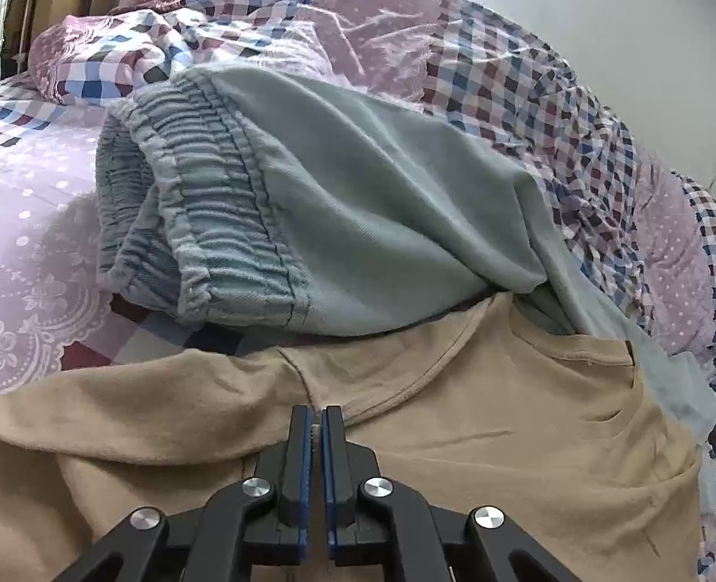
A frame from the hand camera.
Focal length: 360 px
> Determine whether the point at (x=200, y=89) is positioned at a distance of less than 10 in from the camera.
Yes.
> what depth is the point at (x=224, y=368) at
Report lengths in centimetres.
11.0
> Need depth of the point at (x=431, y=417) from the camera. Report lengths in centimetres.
17.2
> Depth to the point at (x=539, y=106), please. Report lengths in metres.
0.522
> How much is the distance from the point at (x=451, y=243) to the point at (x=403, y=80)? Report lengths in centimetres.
35.3
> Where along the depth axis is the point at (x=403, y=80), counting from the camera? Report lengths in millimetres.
448
